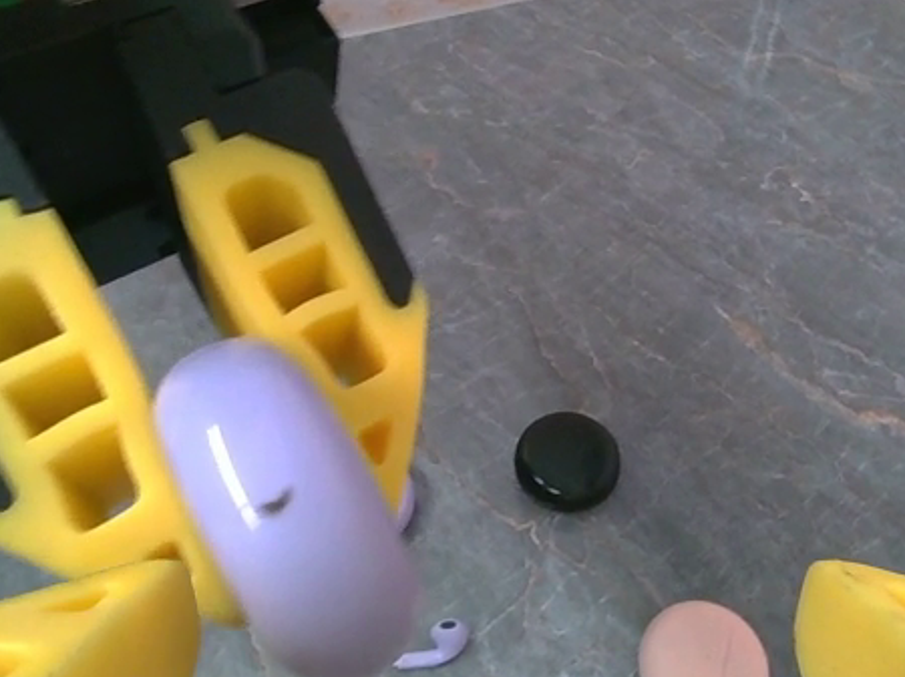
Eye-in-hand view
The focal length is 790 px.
Relative to the gripper, how far over to the left or right is the flat round pink case seen at <704, 667> (centimetres)? Count right as positive.
8.0
How long is a straight line from the fingertips to the stem (centimetres)?
25.7
vertical offset of the flat round pink case seen at <704, 667> from the tool axis in the gripper's frame (centimetres)? Count up as positive.
-18.3
How far ahead, along the approach direction, is the flat round black case seen at <568, 463> from the gripper fingers (centimetres)?
22.1
Do I correct left or right to get aligned with the flat round black case seen at <568, 463>?
right
